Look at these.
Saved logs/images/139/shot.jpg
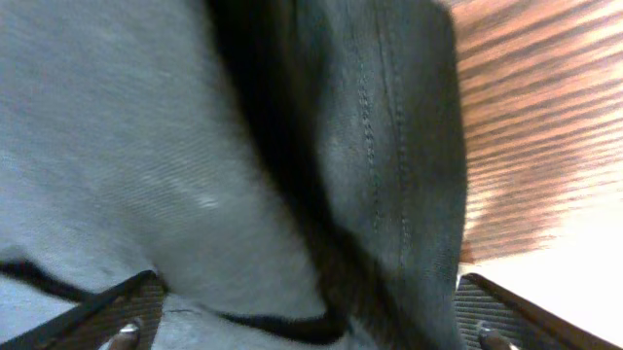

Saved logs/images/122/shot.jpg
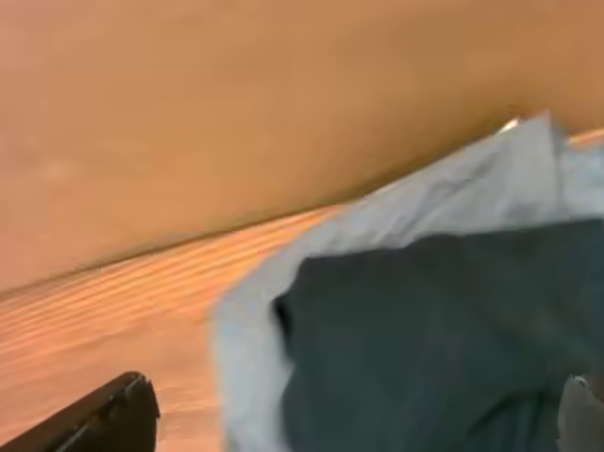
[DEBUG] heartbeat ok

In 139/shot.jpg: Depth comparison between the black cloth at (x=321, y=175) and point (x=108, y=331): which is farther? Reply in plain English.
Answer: For the black cloth at (x=321, y=175) versus point (x=108, y=331), the deeper object is the black cloth at (x=321, y=175).
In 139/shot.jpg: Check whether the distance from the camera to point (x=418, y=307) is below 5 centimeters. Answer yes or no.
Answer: No.
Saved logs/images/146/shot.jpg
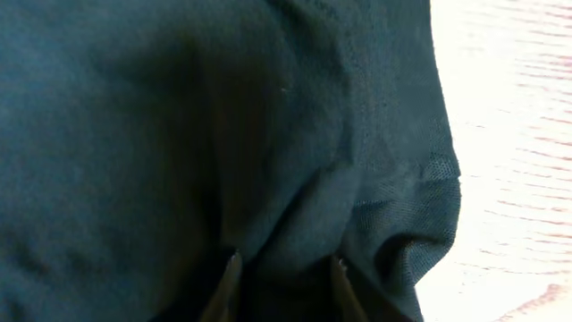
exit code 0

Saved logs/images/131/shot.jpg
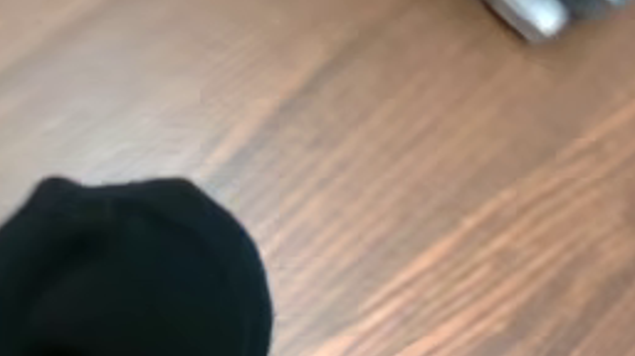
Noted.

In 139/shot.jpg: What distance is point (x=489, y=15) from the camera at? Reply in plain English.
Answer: The distance from the camera to point (x=489, y=15) is 7.0 centimeters.
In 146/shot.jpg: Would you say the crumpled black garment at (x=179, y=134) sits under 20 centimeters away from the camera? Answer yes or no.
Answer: Yes.
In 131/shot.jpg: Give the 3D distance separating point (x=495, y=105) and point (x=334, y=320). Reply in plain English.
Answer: As the crow flies, point (x=495, y=105) to point (x=334, y=320) is 15.8 centimeters.
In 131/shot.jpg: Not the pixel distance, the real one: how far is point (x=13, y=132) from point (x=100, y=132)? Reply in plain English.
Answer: Taking depth into account, point (x=13, y=132) and point (x=100, y=132) are 4.5 centimeters apart.
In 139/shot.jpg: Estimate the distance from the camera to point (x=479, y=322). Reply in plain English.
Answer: The picture puts point (x=479, y=322) at a depth of 8.3 centimeters.
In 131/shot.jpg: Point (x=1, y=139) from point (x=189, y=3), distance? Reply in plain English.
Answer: A string stretched from point (x=1, y=139) to point (x=189, y=3) would measure 12.9 centimeters.
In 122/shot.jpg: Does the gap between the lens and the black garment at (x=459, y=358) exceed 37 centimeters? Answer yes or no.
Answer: No.
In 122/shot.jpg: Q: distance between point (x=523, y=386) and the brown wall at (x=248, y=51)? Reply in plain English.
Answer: Measured in 3D, the distance from point (x=523, y=386) to the brown wall at (x=248, y=51) is 25.4 centimeters.
